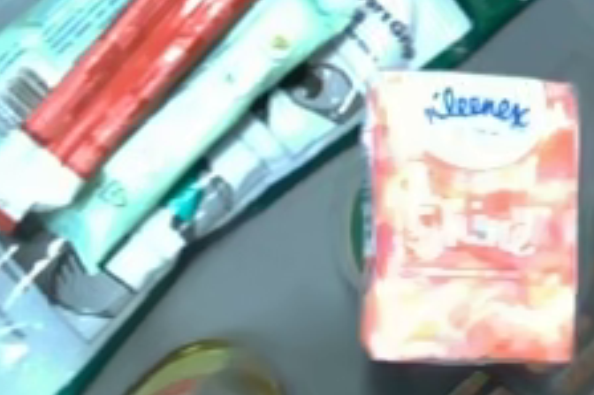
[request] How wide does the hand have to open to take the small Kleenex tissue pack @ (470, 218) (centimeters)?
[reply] 5.3 cm
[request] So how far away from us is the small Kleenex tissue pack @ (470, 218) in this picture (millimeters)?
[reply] 214 mm
